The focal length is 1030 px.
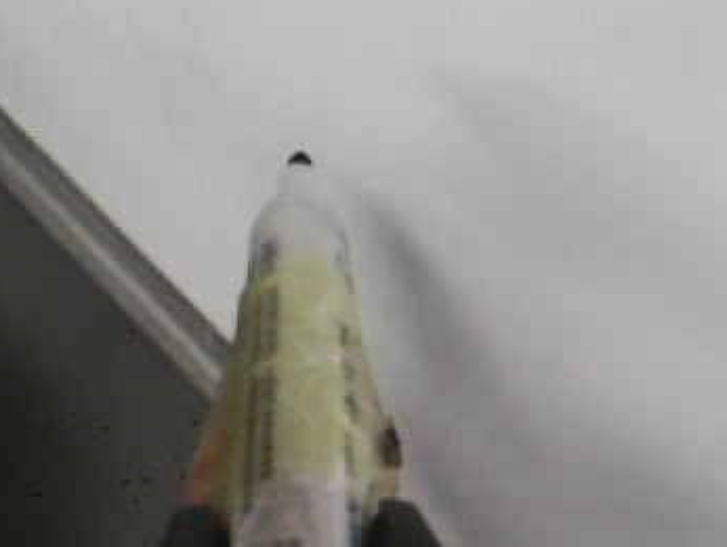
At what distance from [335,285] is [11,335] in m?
1.096

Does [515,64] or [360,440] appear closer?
[360,440]

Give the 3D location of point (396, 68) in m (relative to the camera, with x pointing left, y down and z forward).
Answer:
(-0.007, -0.045, 0.231)

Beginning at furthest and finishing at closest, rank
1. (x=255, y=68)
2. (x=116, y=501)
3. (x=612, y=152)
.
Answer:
(x=116, y=501) → (x=255, y=68) → (x=612, y=152)

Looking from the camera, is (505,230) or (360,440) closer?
(360,440)

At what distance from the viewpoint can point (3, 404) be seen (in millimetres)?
1146

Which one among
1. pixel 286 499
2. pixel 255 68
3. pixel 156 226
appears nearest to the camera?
pixel 286 499

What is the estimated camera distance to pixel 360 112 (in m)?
0.240

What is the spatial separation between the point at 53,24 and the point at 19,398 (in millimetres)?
921

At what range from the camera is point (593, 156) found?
20.9 cm

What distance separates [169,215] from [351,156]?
0.067 meters

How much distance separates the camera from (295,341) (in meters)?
0.124

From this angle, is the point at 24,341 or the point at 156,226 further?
the point at 24,341

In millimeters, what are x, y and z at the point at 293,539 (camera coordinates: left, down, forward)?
(7, 26, 99)

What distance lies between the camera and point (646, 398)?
215 mm

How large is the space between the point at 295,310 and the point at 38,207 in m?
0.199

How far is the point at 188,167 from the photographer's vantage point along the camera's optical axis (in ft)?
0.905

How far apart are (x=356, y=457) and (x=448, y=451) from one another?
0.458ft

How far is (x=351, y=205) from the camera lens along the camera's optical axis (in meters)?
0.246

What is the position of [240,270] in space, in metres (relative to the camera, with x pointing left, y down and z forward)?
(0.033, -0.001, 0.273)

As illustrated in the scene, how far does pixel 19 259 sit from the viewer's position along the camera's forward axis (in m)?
1.161

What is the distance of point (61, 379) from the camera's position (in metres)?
1.132

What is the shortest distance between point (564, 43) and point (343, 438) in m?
0.121
